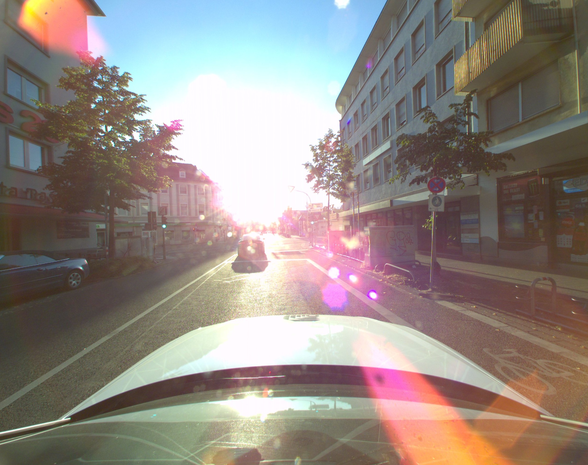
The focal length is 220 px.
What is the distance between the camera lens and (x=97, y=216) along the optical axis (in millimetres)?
12797

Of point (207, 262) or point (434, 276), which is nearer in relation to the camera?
point (434, 276)

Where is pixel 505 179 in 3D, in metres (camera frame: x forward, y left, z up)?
(8.32, -7.85, 1.91)

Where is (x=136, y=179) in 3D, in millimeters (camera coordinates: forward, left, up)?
(9640, 7099, 2227)

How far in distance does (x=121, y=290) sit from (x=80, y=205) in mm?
5851

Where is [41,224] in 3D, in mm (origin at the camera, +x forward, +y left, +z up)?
(10617, 12376, 304)

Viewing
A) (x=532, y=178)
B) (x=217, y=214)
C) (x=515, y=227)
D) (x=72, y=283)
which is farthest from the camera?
(x=217, y=214)

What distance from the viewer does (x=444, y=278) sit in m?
6.32

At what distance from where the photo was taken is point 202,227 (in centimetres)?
4026

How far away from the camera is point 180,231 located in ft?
127

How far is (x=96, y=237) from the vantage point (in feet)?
45.8

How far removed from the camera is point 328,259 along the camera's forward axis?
1231cm

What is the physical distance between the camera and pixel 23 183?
9.92 m

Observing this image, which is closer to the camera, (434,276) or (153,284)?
(434,276)

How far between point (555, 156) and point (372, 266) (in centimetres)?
657

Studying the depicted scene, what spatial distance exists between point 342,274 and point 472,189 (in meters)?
6.76

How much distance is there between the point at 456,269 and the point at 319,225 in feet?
168

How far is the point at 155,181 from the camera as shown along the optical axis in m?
10.4

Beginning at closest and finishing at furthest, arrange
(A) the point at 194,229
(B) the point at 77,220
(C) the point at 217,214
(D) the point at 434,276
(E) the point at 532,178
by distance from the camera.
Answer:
(D) the point at 434,276
(E) the point at 532,178
(B) the point at 77,220
(A) the point at 194,229
(C) the point at 217,214

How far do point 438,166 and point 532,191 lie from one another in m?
4.47

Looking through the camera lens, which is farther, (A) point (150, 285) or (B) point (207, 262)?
(B) point (207, 262)

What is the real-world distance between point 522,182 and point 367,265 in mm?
6091

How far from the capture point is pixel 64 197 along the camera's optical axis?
957 cm
